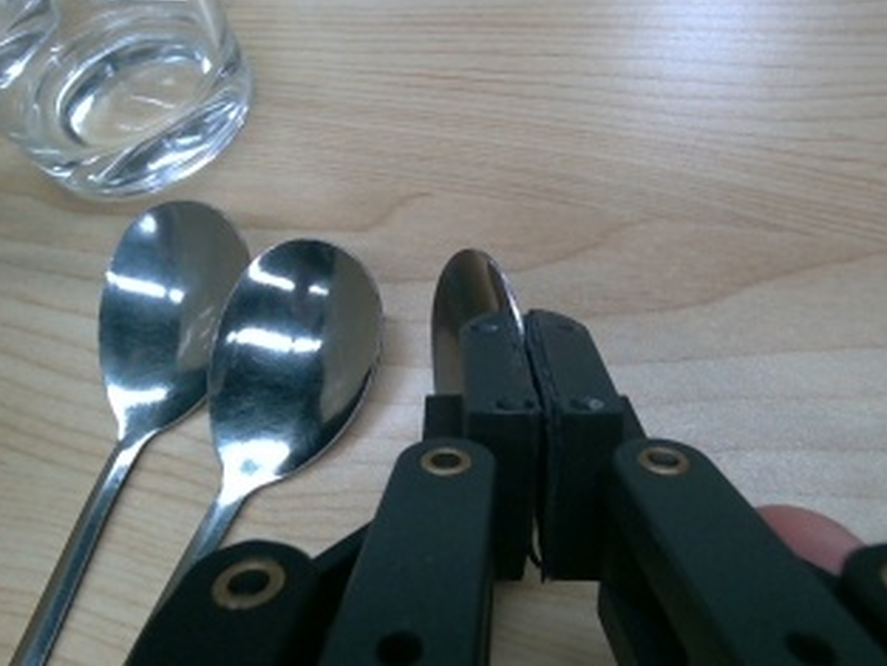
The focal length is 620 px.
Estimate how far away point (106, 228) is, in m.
0.16
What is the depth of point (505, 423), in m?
0.08
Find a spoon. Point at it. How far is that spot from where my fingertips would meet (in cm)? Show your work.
Where the fingertips would meet: pixel (516, 373), depth ≈ 11.2 cm
Spoon: pixel (179, 259), depth ≈ 12.9 cm
Ahead = object depth - fingertip depth = 12.9 - 11.2 = 1.7 cm
Right of the fingertips ≈ -7.0 cm
Down from the fingertips ≈ -2.3 cm
Total distance = √(ahead² + right² + down²) = √(1.7² + (-7.0)² + (-2.3)²) = 7.6 cm
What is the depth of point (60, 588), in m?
0.12
